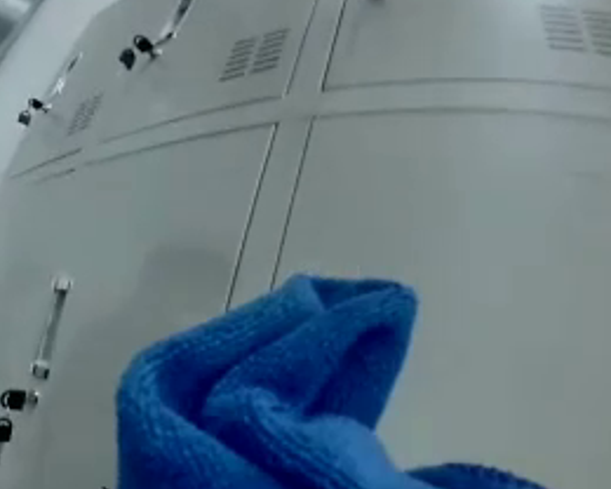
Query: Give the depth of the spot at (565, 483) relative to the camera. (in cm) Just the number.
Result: 12.5
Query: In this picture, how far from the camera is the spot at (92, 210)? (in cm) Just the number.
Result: 36.1
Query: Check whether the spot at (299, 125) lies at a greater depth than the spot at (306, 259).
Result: yes
